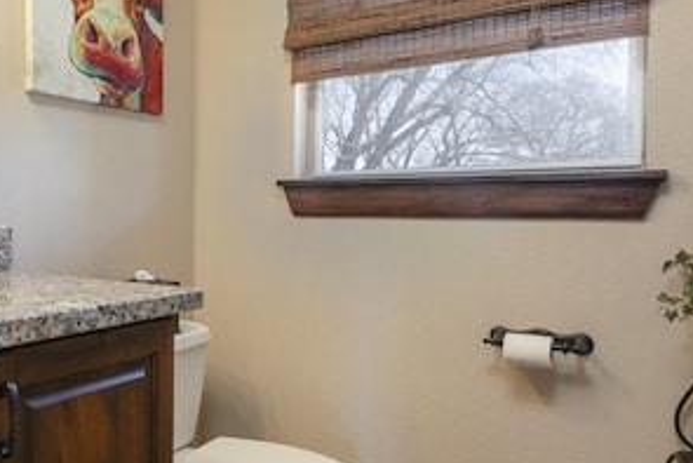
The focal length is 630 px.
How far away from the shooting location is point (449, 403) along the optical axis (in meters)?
1.87

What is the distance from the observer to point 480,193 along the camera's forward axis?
1.80m

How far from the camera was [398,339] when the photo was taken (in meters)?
1.92

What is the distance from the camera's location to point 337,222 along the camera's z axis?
1.97 metres

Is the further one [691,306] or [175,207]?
[175,207]

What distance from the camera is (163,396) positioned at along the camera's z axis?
1160mm

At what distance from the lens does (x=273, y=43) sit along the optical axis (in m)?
2.04

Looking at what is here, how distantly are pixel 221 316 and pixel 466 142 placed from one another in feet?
3.17

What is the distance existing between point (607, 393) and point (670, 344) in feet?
0.60

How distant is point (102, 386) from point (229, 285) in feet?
3.71

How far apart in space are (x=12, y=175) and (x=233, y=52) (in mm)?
894

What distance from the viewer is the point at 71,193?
65.7 inches

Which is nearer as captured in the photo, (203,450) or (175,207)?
(203,450)

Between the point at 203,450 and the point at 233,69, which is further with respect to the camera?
the point at 233,69

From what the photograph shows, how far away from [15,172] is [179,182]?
667mm

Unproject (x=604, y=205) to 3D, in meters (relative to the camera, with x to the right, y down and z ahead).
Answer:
(0.59, -0.06, 1.69)

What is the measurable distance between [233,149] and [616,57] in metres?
1.11

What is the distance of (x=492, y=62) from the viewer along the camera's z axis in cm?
185

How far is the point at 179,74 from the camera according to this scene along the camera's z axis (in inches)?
81.7

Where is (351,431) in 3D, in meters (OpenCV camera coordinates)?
(-0.01, 0.61, 1.98)

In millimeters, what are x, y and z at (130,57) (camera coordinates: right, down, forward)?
(-664, -532, 1823)
